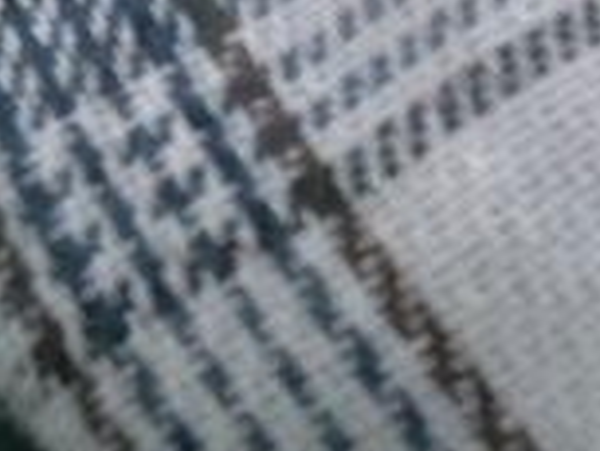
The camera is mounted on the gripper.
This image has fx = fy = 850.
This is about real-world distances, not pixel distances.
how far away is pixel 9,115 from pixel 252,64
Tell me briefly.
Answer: The estimated distance from pixel 9,115 to pixel 252,64 is 0.6 in.
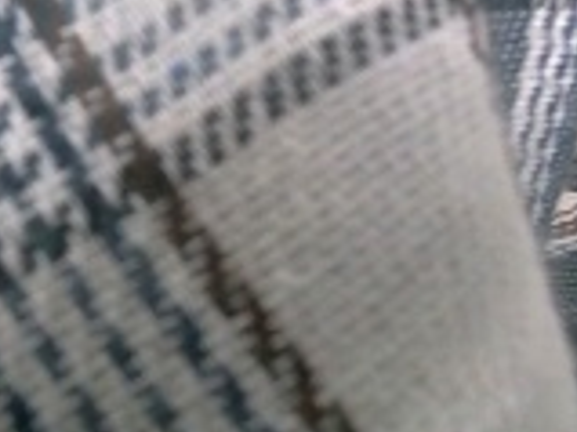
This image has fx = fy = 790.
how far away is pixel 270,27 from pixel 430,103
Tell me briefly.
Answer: The estimated distance from pixel 270,27 to pixel 430,103 is 0.5 in.
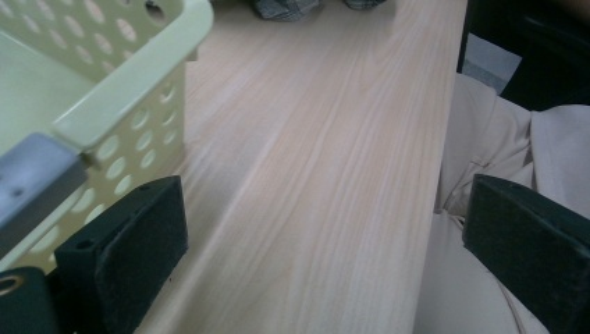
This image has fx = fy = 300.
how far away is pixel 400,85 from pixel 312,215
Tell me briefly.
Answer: The estimated distance from pixel 400,85 to pixel 312,215 is 5.6 in.
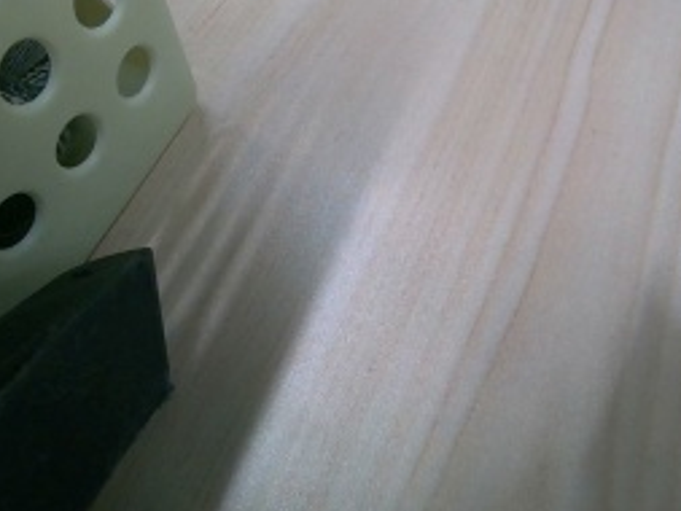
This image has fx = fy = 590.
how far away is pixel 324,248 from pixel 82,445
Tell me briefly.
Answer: The estimated distance from pixel 324,248 to pixel 82,445 is 2.0 in.
